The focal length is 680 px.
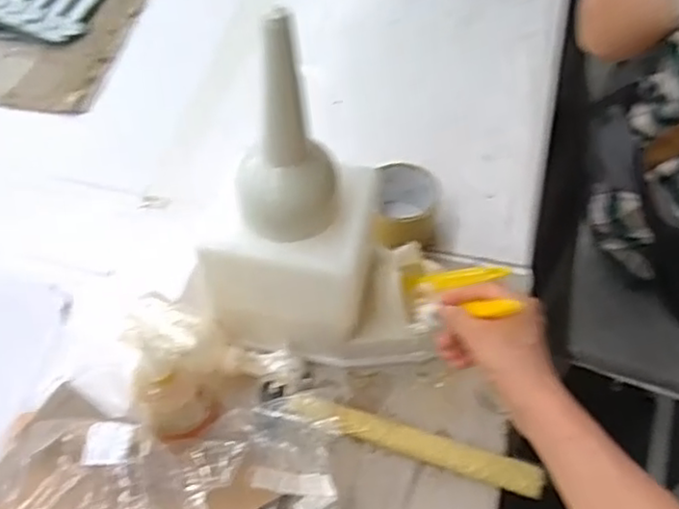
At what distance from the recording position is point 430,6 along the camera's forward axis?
105.6 centimetres

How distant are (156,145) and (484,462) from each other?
1.863 feet

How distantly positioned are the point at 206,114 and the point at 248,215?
394mm

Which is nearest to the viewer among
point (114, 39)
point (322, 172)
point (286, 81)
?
point (286, 81)

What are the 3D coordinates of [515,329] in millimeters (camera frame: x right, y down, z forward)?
(130, 57, 510)

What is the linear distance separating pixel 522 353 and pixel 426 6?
0.708 m

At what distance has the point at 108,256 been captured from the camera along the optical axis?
2.489ft

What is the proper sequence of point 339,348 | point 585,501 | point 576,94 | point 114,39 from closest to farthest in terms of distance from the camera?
point 585,501, point 339,348, point 114,39, point 576,94

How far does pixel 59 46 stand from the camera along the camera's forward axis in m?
0.992

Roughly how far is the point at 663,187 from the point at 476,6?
0.396 meters

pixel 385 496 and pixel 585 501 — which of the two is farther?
pixel 385 496

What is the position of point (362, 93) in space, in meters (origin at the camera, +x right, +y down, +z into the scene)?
(0.030, -0.224, 0.982)

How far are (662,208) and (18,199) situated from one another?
772 millimetres

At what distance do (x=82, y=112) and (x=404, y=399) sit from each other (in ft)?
1.938

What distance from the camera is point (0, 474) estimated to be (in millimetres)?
584

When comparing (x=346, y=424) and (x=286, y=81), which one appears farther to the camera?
(x=346, y=424)

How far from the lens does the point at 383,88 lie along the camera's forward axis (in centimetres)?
98.3

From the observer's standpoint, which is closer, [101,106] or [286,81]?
[286,81]

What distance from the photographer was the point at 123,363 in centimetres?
66.7

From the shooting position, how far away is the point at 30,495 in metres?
0.572

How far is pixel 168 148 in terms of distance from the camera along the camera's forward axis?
881 mm

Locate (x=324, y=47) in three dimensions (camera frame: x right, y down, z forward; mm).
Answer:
(-26, -307, 1043)

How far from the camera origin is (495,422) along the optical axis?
641 mm
